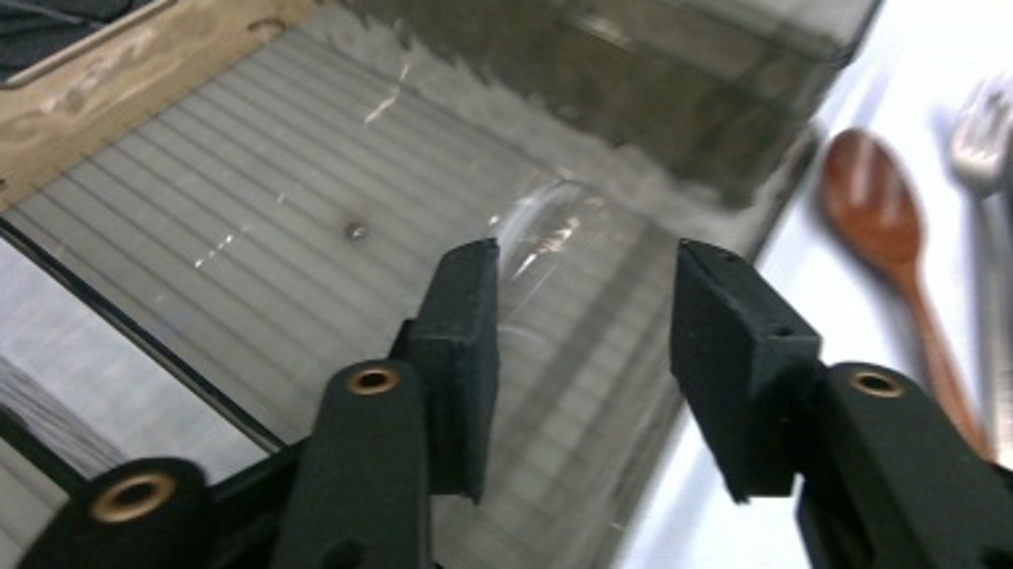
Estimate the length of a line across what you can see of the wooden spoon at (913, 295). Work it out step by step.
Physical span ≈ 12.7 cm
Opposite edges: (836, 139), (986, 440)
Apparent span = √((986 - 836)² + (440 - 139)²) = 336 px
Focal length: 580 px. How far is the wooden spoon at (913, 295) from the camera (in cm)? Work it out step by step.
Distance from the camera = focal length · physical span / apparent span = 580 · 12.7 / 336 = 21.9 cm
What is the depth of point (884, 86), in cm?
29.8
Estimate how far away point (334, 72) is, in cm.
27.0
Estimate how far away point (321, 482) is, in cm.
5.5
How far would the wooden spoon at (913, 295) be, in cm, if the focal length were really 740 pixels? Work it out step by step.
Distance from the camera = focal length · physical span / apparent span = 740 · 12.7 / 336 = 28.0 cm
